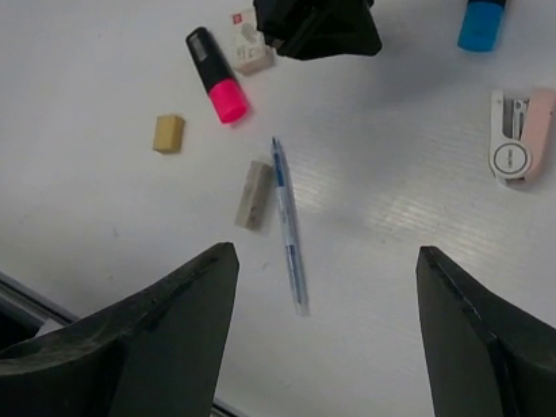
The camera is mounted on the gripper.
From the camera's point of view, is the surface at (x=83, y=98) or the surface at (x=134, y=329) farther away? Reply in plain English. -> The surface at (x=83, y=98), it's more distant.
Which has the lower depth value, the surface at (x=536, y=46) or the surface at (x=221, y=279)? Reply in plain English. -> The surface at (x=221, y=279) is the nearer one.
How far does the surface at (x=69, y=79) lie from the point of view of this shot? Reply in plain English. -> About 0.589 meters from the camera.
